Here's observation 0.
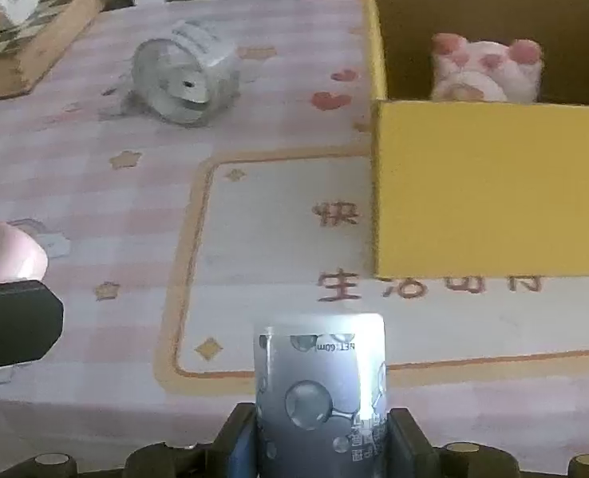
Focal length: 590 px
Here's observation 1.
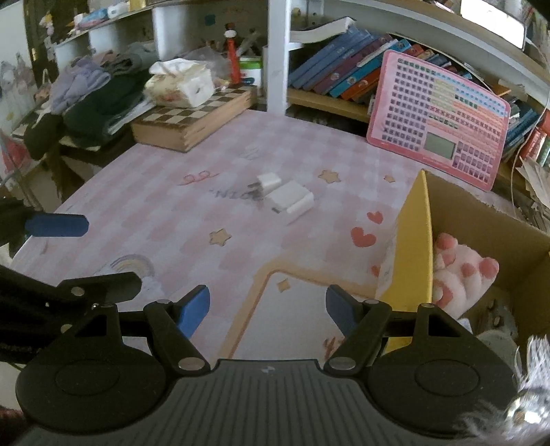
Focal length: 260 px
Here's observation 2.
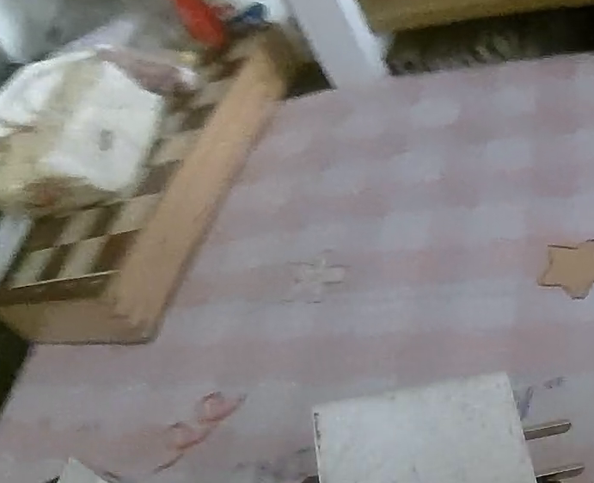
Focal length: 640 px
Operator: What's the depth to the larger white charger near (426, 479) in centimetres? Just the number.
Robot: 12.3
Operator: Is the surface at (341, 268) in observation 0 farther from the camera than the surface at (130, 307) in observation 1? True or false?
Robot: true
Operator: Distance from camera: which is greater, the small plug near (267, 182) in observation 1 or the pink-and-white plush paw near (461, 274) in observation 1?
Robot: small plug
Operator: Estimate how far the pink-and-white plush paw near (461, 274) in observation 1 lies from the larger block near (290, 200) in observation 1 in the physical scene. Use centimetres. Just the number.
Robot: 21.4
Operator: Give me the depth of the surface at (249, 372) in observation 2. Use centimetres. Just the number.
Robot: 33.2
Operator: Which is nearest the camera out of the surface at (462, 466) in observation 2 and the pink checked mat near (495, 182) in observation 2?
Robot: surface at (462, 466) in observation 2
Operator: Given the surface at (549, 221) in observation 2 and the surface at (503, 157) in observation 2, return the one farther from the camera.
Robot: surface at (503, 157) in observation 2
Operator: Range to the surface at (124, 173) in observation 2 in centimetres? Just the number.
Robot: 43.6
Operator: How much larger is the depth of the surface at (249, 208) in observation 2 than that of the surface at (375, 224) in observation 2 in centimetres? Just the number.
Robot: 7.0
